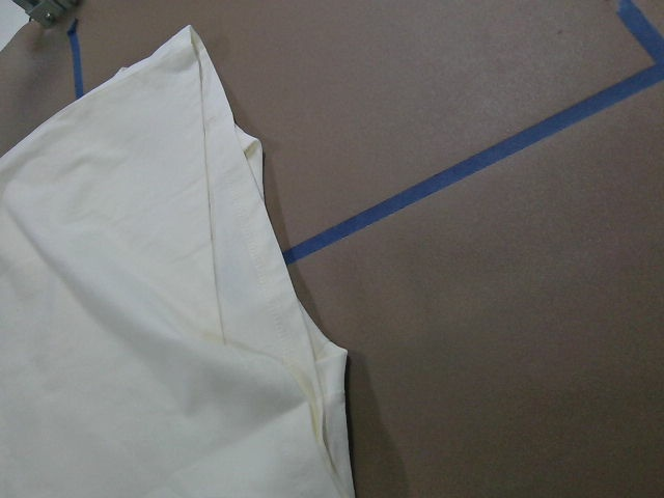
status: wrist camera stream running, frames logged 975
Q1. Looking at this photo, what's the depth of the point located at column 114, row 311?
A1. 35.1 centimetres

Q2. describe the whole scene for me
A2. A piece of white or cream fabric lies folded and a bit rumpled on the left side of a plain brown surface. Strips of blue tape mark the surface, with a long one running from the fabric toward the upper right. A bit of metallic hardware shows at the top left corner.

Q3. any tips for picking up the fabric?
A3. Pinch it at a raised fold or edge and lift slowly so the layers stay together.

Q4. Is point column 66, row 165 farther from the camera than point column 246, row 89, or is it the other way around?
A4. point column 66, row 165

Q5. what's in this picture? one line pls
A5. A folded, off-white cloth item on a brown surface marked with blue tape.

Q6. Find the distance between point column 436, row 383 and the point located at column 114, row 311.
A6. 23.7 centimetres

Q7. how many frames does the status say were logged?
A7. 975 frames

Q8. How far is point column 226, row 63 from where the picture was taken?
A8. 39.0 centimetres

